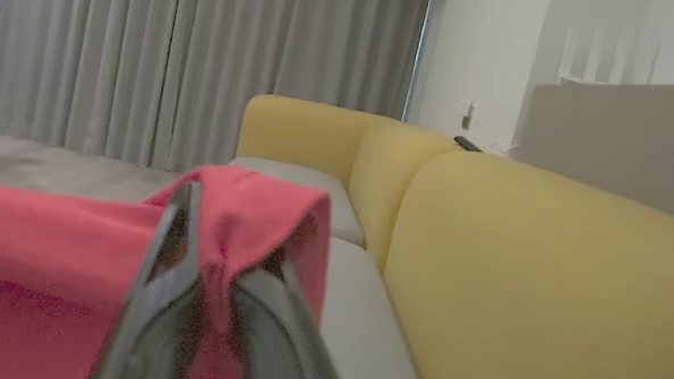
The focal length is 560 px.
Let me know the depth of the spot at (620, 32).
1.76 m
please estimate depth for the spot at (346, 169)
2.83 m
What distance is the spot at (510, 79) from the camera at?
1.93 m
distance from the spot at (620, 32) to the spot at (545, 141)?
0.45 m
